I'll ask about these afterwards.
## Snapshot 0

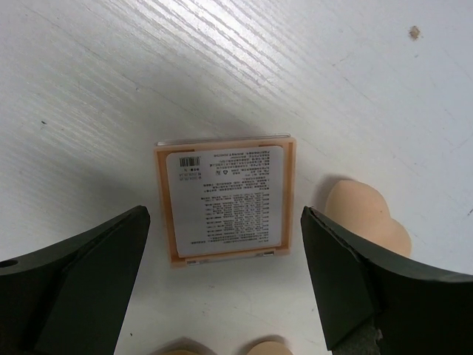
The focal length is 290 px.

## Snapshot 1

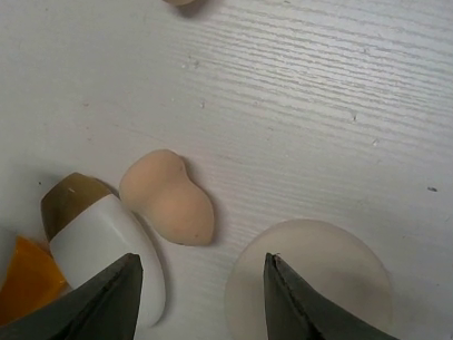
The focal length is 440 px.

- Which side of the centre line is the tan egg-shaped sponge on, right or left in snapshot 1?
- Left
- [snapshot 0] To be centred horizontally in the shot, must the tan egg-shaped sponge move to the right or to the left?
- Left
